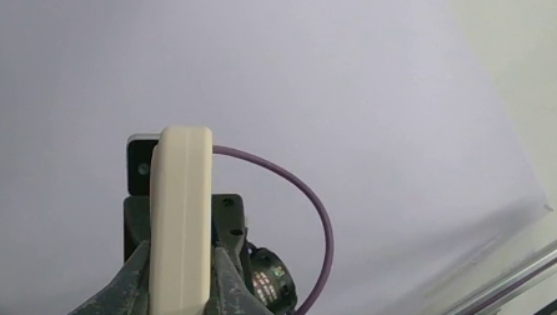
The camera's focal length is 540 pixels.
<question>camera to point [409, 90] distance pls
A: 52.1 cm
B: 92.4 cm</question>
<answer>B</answer>
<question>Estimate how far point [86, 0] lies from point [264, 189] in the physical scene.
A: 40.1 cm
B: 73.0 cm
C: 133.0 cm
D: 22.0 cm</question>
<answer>A</answer>
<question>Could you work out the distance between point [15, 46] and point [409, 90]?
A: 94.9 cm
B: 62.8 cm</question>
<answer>B</answer>
